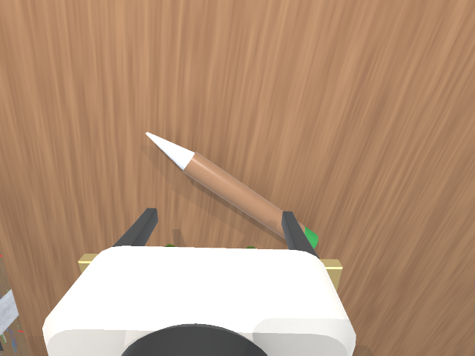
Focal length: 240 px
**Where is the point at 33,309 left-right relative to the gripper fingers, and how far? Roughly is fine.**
Left by 19 centimeters.

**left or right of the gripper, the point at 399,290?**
Right.

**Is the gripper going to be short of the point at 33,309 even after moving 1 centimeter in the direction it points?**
Yes.

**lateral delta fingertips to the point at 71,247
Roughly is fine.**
Left by 13 centimeters.

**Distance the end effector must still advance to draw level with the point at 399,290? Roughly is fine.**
Roughly 3 centimeters.

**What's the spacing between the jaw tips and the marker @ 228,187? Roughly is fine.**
Roughly 2 centimeters.

